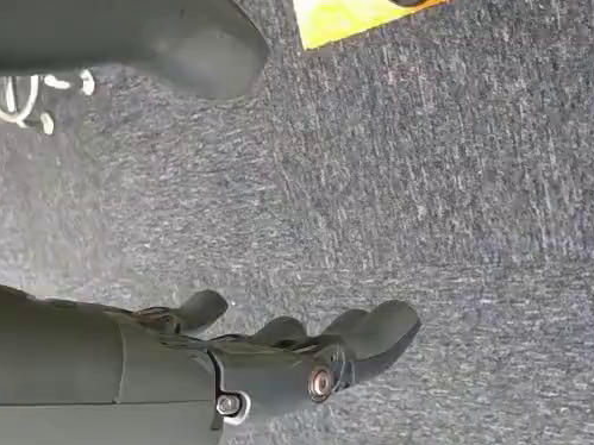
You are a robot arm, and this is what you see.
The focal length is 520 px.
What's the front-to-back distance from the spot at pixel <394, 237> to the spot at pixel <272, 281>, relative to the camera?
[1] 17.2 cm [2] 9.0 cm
[1] 17.2 cm
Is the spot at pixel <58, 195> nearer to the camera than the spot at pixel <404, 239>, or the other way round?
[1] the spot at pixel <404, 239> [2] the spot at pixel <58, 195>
[1] the spot at pixel <404, 239>
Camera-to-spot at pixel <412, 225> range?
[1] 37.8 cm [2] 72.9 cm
[2] 72.9 cm
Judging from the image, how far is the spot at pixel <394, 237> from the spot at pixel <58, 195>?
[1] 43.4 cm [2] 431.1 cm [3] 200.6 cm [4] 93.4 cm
[4] 93.4 cm
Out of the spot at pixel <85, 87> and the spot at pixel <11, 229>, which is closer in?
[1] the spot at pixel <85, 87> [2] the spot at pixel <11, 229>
[1] the spot at pixel <85, 87>
